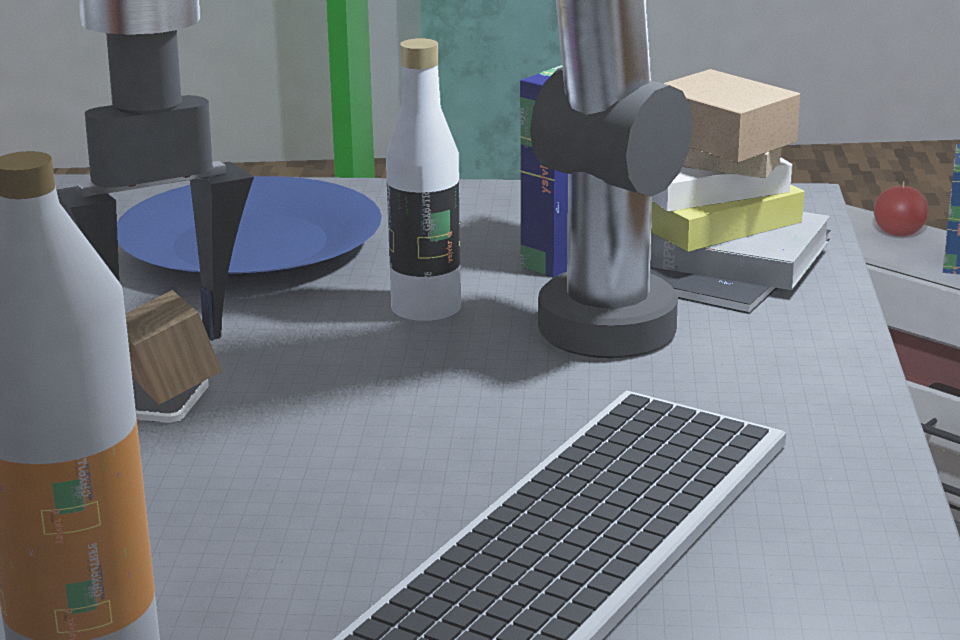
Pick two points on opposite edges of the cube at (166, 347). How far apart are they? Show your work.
Actual span ≈ 6.0 cm
Edges: (144, 304), (188, 388)
Span in the image = √((188 - 144)² + (388 - 304)²) = 95 px
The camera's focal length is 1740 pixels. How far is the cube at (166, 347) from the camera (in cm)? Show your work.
Distance from the camera = focal length · actual span / span in the image = 1740 · 6.0 / 95 = 109.9 cm
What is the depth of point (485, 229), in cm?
165.3
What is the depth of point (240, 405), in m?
1.327
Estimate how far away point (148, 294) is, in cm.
152.2
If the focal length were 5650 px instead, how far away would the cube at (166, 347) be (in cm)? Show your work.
Distance from the camera = focal length · actual span / span in the image = 5650 · 6.0 / 95 = 356.8 cm
